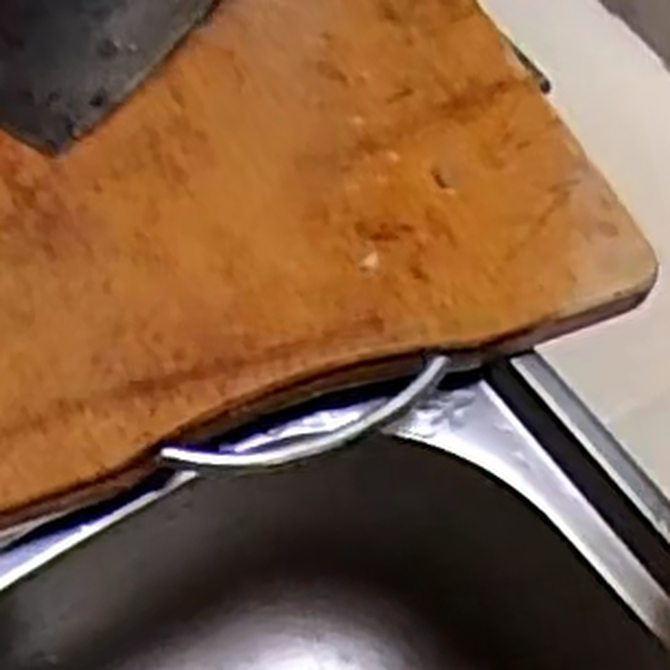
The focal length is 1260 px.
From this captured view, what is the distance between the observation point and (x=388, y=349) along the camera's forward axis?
0.443 m

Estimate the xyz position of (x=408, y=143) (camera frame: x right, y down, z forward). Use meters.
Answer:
(0.028, -0.074, 0.490)

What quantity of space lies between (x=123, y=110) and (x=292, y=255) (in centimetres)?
8.9

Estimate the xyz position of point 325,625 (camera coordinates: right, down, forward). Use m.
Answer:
(-0.005, 0.133, 0.582)

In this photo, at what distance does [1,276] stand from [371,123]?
155mm

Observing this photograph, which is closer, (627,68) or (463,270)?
(463,270)

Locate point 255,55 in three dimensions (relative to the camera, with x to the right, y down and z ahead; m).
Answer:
(-0.032, -0.112, 0.505)

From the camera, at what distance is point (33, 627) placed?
0.524 meters

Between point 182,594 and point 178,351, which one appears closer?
point 178,351

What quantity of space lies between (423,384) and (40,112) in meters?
0.181

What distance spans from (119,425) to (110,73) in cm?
14.7

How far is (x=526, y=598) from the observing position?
58.1cm

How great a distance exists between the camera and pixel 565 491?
1.524 ft

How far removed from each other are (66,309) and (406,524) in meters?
0.218

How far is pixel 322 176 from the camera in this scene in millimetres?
478

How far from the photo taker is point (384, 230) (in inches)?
18.45

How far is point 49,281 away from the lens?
0.439 m

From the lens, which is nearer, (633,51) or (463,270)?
(463,270)

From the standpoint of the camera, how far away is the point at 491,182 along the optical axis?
48.8cm

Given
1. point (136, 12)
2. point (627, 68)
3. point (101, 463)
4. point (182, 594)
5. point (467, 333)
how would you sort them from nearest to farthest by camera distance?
point (101, 463), point (467, 333), point (136, 12), point (182, 594), point (627, 68)

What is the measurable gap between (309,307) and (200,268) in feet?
0.137

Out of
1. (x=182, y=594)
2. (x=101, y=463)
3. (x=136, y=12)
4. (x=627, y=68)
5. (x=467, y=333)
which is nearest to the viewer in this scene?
(x=101, y=463)

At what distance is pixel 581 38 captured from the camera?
1.657 meters
